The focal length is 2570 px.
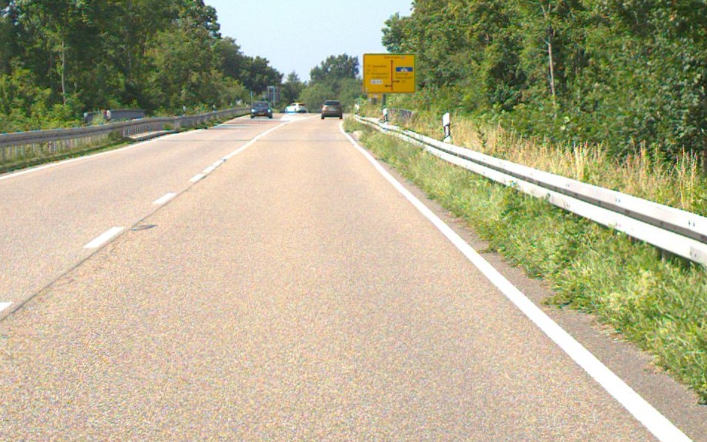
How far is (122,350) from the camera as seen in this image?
15503 mm

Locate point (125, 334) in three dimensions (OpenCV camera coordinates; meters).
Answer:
(-1.47, 0.73, 16.62)

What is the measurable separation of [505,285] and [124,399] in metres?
8.39

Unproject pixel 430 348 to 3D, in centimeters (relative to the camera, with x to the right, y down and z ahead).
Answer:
(47, 78, 1581)

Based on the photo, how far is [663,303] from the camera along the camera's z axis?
16.3 m

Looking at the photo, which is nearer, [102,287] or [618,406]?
[618,406]

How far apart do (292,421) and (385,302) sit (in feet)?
23.1

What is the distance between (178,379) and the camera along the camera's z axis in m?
14.0

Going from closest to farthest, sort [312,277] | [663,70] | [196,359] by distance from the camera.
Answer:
1. [196,359]
2. [312,277]
3. [663,70]

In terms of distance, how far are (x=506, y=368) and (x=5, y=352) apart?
9.93 ft

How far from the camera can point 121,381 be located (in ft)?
45.8

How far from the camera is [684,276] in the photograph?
17.8 metres

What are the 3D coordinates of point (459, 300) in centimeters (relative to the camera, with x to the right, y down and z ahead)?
(80, 60, 1956)

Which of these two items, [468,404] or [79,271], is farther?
[79,271]

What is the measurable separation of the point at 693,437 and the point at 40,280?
34.2 ft

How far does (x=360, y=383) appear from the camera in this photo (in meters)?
14.0

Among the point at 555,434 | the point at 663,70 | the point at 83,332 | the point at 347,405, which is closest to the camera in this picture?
the point at 555,434

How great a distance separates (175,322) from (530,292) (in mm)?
3868

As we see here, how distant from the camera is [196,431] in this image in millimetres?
11882

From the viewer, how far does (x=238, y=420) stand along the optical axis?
12339 mm

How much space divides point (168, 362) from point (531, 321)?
366 centimetres

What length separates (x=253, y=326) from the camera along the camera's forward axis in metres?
17.3

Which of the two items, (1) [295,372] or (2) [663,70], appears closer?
(1) [295,372]
